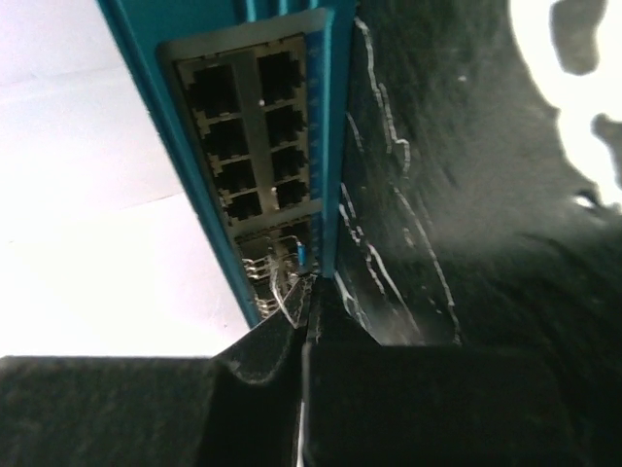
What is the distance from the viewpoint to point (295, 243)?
0.147 meters

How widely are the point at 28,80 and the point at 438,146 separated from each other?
0.675 meters

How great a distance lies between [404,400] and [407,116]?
0.054 meters

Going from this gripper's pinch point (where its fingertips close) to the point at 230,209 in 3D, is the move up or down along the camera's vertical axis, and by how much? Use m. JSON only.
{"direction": "up", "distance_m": 0.026}

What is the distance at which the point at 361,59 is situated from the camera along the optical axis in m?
0.085

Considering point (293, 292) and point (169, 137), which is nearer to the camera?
point (169, 137)

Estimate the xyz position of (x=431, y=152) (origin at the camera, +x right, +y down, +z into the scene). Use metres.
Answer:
(0.020, -0.013, 0.069)

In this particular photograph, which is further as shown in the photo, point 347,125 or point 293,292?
point 293,292

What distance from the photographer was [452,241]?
7.1 cm

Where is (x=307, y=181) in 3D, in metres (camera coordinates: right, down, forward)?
(-0.001, -0.015, 0.123)

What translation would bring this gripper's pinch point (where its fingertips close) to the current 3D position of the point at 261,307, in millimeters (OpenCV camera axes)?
(-20, 11, 25)

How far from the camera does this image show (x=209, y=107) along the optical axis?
9.1 centimetres

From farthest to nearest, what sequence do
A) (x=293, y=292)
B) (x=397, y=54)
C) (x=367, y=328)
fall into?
(x=367, y=328) > (x=293, y=292) > (x=397, y=54)

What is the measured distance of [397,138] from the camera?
0.080 meters

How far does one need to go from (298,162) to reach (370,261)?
3.5 centimetres

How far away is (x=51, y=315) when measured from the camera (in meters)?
0.892

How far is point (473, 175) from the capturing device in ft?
0.193

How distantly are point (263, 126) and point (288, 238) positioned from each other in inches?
2.03

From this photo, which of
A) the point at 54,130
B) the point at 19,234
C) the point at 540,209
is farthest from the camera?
the point at 19,234

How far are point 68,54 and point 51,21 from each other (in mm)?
51

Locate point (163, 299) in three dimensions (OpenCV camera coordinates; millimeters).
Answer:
(-314, 141, 917)

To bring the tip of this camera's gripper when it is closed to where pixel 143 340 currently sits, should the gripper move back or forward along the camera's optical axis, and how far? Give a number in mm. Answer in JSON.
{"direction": "forward", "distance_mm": 740}

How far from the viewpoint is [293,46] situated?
0.273 feet

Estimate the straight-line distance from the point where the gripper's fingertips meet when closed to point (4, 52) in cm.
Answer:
58.5

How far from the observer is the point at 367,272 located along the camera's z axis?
13.2 cm

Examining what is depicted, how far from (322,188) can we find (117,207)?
91.6 centimetres

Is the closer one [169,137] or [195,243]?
[169,137]
